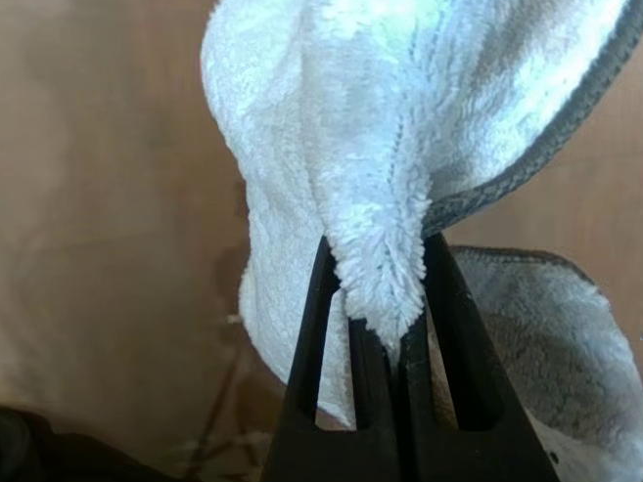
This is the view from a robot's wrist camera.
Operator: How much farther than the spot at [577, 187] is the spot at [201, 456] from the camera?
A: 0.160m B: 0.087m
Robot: B: 0.087m
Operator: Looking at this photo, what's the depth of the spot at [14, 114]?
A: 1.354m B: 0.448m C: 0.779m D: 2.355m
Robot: B: 0.448m
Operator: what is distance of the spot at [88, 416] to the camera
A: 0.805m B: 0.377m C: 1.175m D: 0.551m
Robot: D: 0.551m
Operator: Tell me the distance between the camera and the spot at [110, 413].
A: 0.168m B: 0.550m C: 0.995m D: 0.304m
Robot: B: 0.550m
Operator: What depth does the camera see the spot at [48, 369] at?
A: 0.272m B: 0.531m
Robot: B: 0.531m
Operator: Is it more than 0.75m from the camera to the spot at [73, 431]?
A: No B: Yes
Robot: A: No
